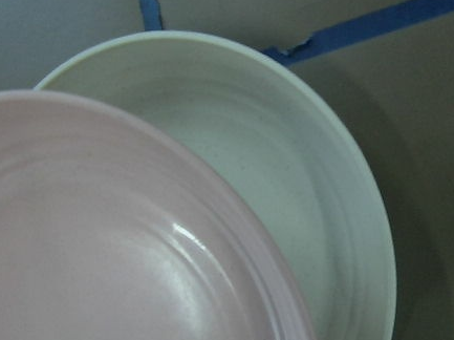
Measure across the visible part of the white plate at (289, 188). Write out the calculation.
Actual size ≈ 15.2 cm
Opposite edges: (123, 38), (395, 310)
Size in the image = √((395 - 123)² + (310 - 38)²) = 385 px
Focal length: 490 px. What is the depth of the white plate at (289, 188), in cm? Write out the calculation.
Distance from the camera = focal length × actual size / size in the image = 490 × 15.2 / 385 = 19.3 cm
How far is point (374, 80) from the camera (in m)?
0.199
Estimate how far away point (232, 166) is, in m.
0.211
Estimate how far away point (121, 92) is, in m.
0.214
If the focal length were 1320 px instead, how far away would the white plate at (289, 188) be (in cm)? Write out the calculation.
Distance from the camera = focal length × actual size / size in the image = 1320 × 15.2 / 385 = 52.1 cm
